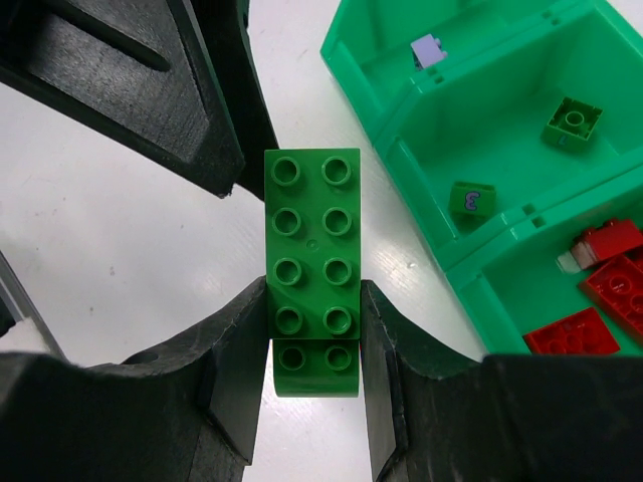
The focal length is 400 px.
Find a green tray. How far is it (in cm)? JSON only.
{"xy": [422, 121], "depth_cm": 29.8}
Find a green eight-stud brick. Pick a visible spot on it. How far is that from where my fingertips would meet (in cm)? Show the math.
Where the fingertips would meet: pixel (315, 288), depth ≈ 14.9 cm
Green eight-stud brick: pixel (312, 256), depth ≈ 13.3 cm
Forward = object depth − fingertip depth = 13.3 − 14.9 = -1.6 cm
Right of the fingertips ≈ 0.0 cm
Down from the fingertips ≈ -1.3 cm
Distance = √(forward² + right² + down²) = √((-1.6)² + 0.0² + (-1.3)²) = 2.1 cm
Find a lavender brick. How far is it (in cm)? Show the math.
Location: (429, 48)
Edge pixels: (414, 57), (439, 44)
Span in pixels = √((439 − 414)² + (57 − 44)²) = 28 px
Real span ≈ 2.3 cm
Depth = focal length × real span / span in pixels = 400 × 2.3 / 28 = 32.9 cm
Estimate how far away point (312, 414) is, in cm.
29.8
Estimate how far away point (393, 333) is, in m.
0.092
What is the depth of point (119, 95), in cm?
9.7
